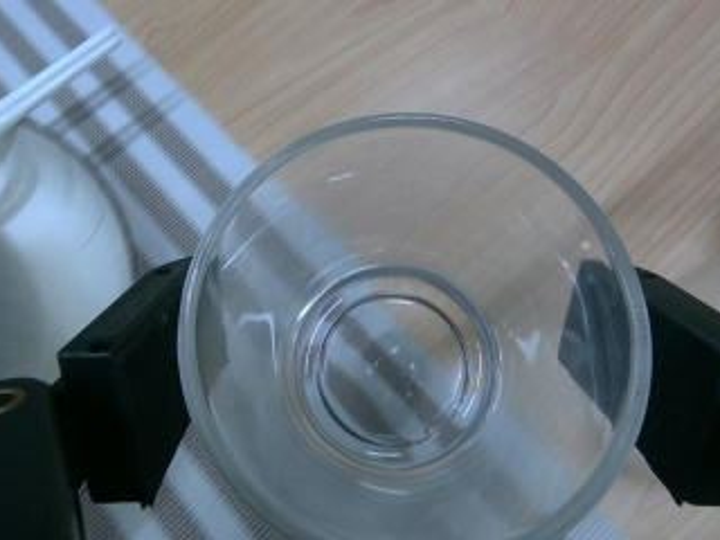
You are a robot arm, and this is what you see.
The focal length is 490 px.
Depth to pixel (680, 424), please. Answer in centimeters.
7.4 centimeters.
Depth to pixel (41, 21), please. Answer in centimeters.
24.2 centimeters.
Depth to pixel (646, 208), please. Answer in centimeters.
19.7 centimeters.
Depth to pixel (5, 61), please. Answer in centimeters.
23.6 centimeters.
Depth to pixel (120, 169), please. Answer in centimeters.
21.5 centimeters.
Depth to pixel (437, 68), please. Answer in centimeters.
22.1 centimeters.
